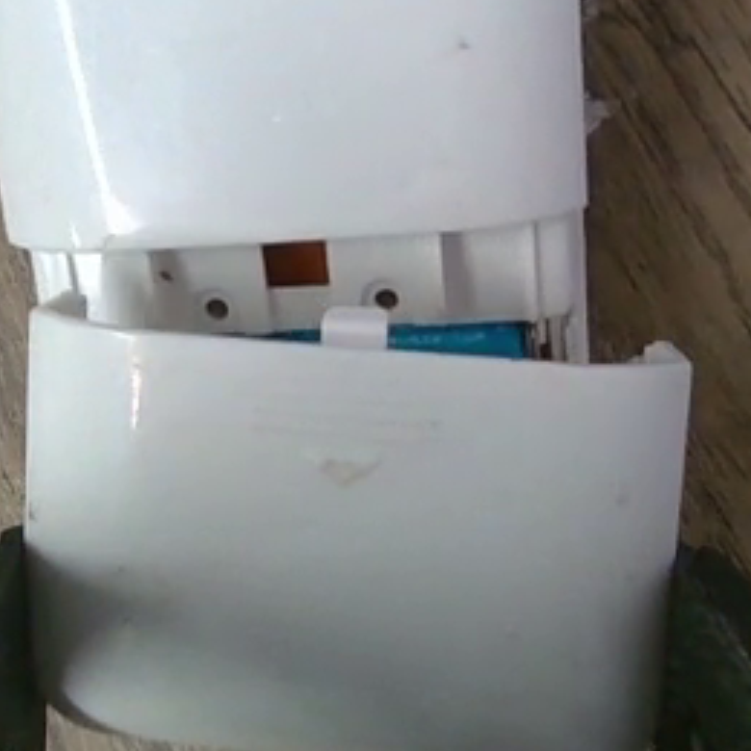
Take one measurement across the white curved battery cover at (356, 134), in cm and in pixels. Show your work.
Physical size: about 4.7 cm
Opposite edges: (2, 183), (580, 104)
Size in the image = sqrt((580 - 2)^2 + (183 - 104)^2) = 583 px
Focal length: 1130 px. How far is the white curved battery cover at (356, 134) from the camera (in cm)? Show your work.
Distance = focal length * physical size / size in the image = 1130 * 4.7 / 583 = 9.1 cm
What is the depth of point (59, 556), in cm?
8.9
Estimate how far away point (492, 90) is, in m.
0.085
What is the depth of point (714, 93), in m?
0.122
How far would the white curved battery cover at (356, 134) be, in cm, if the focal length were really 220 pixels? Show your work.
Distance = focal length * physical size / size in the image = 220 * 4.7 / 583 = 1.8 cm
